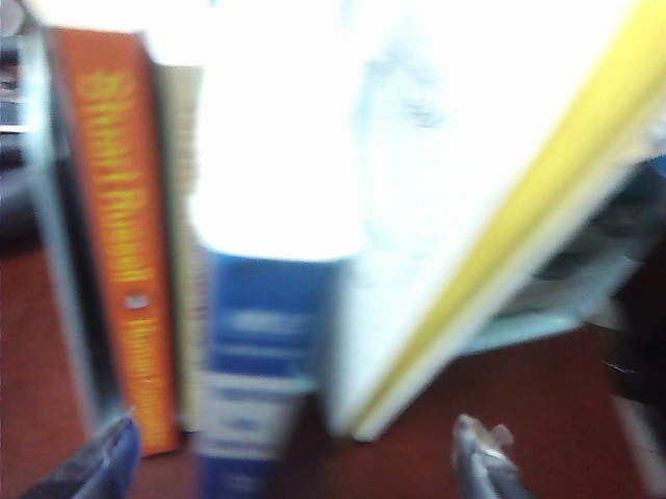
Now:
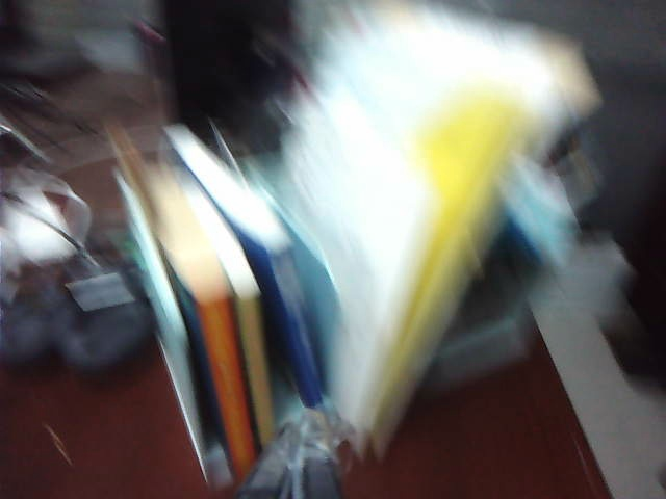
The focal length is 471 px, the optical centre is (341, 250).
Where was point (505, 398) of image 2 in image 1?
[541, 361]
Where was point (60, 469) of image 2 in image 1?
out of view
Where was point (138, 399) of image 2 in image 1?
[20, 263]
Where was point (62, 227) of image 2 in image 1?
out of view
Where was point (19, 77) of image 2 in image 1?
out of view
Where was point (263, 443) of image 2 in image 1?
[190, 363]
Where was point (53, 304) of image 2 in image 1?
out of view
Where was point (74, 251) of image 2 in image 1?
out of view
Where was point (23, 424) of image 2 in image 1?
out of view
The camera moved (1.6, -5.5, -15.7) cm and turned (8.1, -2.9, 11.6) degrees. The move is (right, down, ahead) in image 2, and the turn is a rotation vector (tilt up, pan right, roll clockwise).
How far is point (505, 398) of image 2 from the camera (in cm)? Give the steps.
In image 1: (541, 361)
Lens distortion: small
Corrected for the turn = (541, 361) rotated by (-8.1, 2.9, -11.6) degrees = (605, 389)
Parallax in x = 605 − 505 = 100 px
Pixels from centre = 605 − 341 = 264 px
Depth = (focal length × move right − pixels from centre × move ahead) ÷ parallax = (471 × 1.6 − 264 × (-15.7)) ÷ 100 = (753.6 − (-4144.8)) ÷ 100 = 4898.4 ÷ 100 = 49.0 cm
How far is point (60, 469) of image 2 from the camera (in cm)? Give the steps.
In image 1: out of view, so can't triangulate
Depth by eye ≈ 40.8 cm
